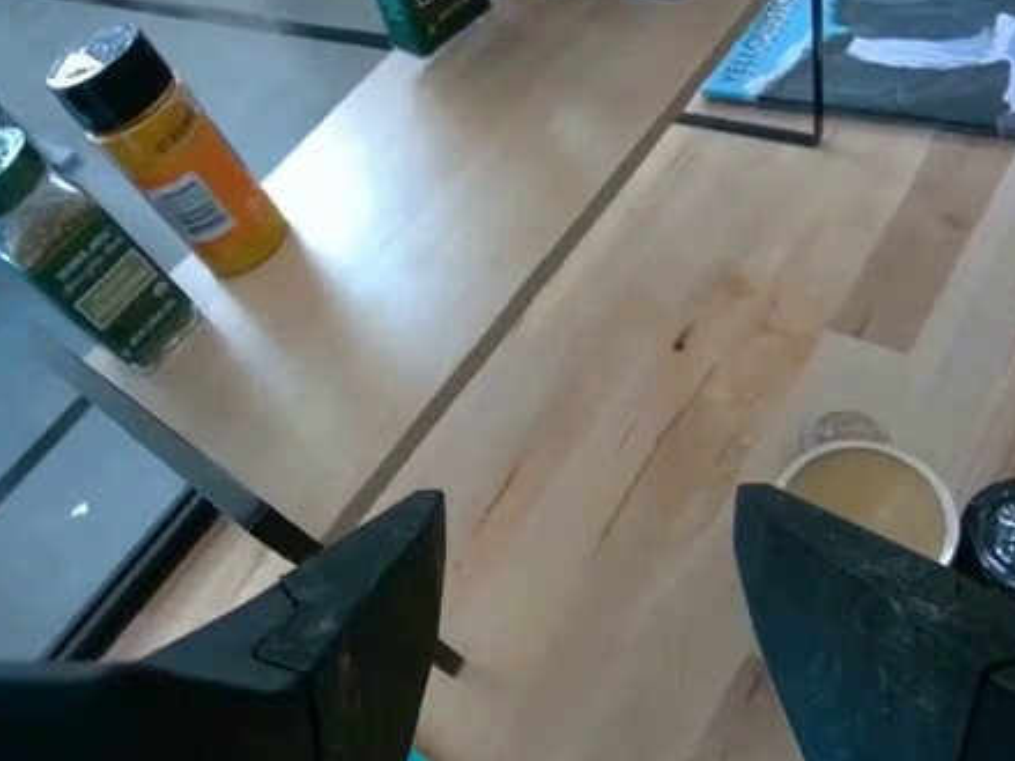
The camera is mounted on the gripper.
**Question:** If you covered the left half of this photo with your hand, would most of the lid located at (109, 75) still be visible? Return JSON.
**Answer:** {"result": "no"}

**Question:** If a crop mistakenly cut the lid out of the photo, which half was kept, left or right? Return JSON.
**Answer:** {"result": "right"}

